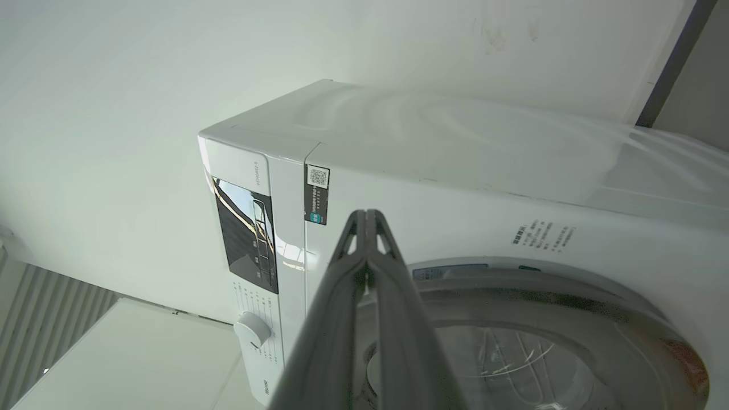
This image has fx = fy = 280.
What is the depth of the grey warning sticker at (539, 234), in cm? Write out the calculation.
Actual size ≈ 5.1 cm
Edges: (517, 230), (570, 240)
Apparent size = sqrt((570 - 517)^2 + (240 - 230)^2) = 54 px
Distance = focal length * actual size / apparent size = 280 * 5.1 / 54 = 26.4 cm
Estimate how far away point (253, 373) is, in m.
0.547
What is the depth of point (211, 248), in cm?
127.2
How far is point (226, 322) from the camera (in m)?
1.544
